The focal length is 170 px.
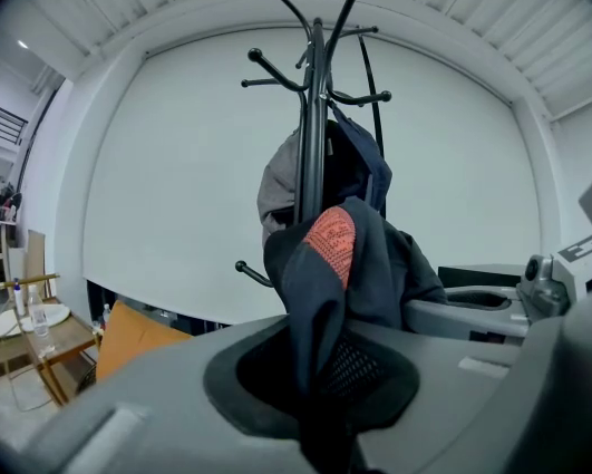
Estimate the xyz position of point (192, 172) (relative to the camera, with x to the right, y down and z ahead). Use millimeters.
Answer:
(-458, -281, 652)

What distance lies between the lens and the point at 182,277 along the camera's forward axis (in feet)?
2.061

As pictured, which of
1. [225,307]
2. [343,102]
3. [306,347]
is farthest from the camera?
[225,307]

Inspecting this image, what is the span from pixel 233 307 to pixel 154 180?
2.303 ft

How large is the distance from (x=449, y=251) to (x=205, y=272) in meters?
1.069

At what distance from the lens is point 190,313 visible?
2.027 ft

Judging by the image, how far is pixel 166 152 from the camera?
666 millimetres

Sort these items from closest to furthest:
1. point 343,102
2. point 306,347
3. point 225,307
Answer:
point 306,347
point 343,102
point 225,307

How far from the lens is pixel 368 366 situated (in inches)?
2.52

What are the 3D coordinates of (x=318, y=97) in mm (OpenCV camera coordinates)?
(35, -235, 232)

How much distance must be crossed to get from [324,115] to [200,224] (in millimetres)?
612

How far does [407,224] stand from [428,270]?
0.614 m

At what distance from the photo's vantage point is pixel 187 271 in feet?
2.062

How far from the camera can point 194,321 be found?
719 mm

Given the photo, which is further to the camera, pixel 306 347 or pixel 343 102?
pixel 343 102

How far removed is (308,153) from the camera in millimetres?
241

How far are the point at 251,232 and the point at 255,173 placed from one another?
23.7cm

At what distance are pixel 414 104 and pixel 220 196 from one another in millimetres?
1099

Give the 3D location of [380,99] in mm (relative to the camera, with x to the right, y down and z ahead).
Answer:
(150, -249, 230)

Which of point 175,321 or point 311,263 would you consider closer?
point 311,263

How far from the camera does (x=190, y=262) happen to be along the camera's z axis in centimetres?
63.0

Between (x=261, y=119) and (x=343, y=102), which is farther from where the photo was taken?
(x=261, y=119)

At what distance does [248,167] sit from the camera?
64.2cm
